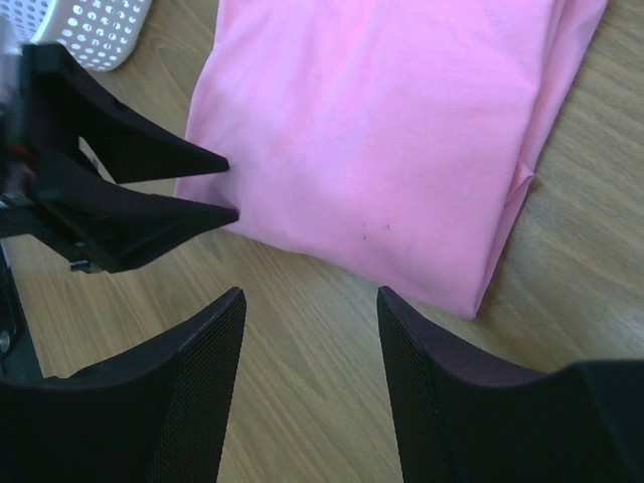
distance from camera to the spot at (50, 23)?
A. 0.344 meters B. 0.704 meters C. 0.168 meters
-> A.
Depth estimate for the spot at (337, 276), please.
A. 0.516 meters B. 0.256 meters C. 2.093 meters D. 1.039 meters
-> B.
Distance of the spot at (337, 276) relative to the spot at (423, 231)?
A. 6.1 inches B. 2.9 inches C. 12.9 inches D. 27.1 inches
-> B.
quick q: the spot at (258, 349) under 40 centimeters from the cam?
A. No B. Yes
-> B.
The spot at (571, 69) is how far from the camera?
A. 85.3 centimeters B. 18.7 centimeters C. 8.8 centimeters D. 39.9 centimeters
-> B.
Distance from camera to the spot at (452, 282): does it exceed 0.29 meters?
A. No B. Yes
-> A.
